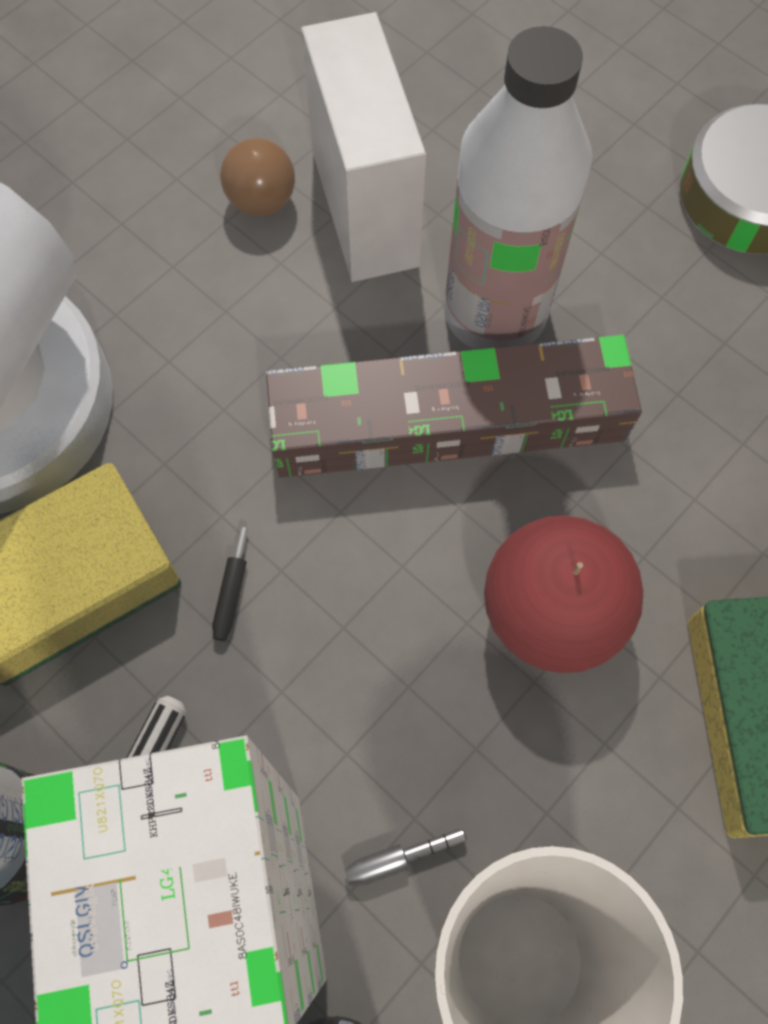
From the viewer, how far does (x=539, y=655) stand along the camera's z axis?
17.93 inches

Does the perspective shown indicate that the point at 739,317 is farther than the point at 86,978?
Yes

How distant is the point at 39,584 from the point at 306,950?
0.707ft

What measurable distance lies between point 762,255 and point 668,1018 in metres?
0.421

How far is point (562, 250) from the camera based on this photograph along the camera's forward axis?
49.1cm

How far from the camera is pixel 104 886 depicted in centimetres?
27.7

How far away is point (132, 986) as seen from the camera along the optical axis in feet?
0.878

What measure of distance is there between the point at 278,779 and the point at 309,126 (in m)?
0.415

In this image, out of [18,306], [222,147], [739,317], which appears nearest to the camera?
[18,306]

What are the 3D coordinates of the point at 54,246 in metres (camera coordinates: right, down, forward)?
(-0.151, -0.122, 0.462)

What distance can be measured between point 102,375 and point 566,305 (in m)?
0.260

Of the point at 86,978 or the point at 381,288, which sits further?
the point at 381,288

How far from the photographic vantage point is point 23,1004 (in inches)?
17.51

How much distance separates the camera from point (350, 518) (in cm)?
52.7

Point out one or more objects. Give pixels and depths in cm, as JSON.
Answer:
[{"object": "bottle", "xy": [518, 195], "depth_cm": 43.9}, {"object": "box", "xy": [171, 891], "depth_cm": 27.6}]

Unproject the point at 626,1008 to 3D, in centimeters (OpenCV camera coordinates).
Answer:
(9.2, 18.9, 38.3)

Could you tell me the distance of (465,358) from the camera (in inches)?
20.48

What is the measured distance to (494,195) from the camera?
1.454ft
